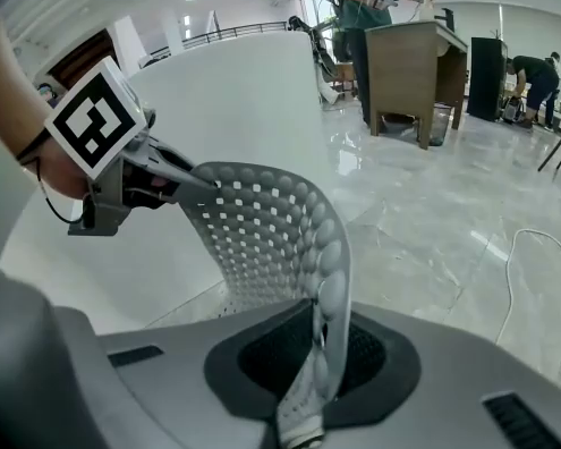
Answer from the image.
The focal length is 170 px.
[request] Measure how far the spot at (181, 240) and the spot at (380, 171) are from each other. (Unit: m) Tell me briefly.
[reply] They're about 0.853 m apart.
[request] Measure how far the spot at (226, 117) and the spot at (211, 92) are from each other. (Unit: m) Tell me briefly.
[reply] They're about 0.059 m apart.
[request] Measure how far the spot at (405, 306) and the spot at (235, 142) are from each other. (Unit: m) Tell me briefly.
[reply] They're about 0.556 m apart.
